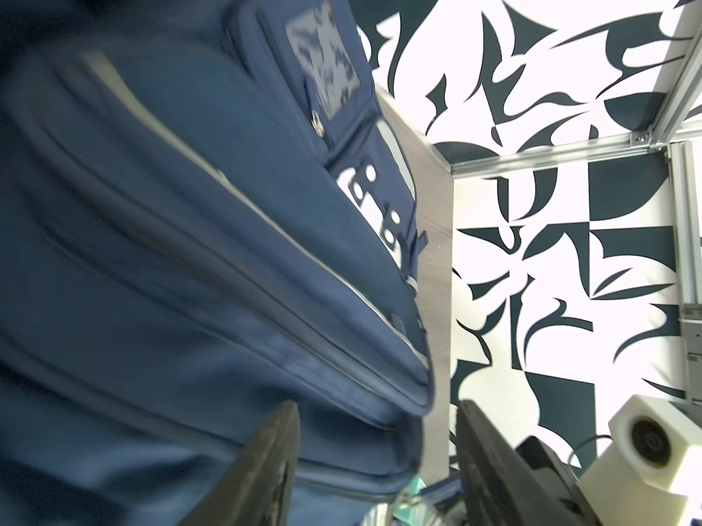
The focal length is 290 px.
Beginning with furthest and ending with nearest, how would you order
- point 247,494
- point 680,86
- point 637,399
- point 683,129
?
point 683,129
point 680,86
point 637,399
point 247,494

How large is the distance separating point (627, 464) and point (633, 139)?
2.323 feet

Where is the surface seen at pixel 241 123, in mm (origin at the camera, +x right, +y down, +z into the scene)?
(-63, -77, 175)

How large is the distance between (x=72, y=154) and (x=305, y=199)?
11.5 centimetres

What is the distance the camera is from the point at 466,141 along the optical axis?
67.3cm

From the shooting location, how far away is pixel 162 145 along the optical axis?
132 mm

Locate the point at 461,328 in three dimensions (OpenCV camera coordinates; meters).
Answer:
(0.298, 0.161, 0.769)

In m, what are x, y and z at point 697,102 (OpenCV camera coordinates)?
(0.603, -0.261, 0.454)

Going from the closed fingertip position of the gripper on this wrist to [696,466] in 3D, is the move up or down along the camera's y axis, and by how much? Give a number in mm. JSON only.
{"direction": "down", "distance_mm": 38}

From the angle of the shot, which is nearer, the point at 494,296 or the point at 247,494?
the point at 247,494

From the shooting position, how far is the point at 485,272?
0.75 metres

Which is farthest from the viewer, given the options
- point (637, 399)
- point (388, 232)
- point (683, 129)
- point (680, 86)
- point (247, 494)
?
point (683, 129)

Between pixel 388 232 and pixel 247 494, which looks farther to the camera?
pixel 388 232

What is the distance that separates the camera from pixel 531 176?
69.9 centimetres

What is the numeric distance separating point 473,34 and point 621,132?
17.42 inches

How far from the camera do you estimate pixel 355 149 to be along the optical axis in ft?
1.00

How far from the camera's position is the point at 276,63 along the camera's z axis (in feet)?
0.71

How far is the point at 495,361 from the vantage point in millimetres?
711

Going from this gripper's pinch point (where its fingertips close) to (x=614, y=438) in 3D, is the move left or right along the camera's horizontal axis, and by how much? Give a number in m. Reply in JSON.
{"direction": "right", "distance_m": 0.136}

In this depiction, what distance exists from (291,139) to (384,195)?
16.7 centimetres

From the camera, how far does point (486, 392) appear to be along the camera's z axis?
28.26 inches

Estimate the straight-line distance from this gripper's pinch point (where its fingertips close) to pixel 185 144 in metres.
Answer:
0.14

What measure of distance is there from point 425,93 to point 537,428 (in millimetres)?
713

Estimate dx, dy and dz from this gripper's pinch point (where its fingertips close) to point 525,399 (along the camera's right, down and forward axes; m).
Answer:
(0.402, 0.247, 0.570)

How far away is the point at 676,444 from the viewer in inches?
5.04

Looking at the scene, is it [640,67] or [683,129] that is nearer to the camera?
[640,67]

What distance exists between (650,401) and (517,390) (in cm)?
62.1
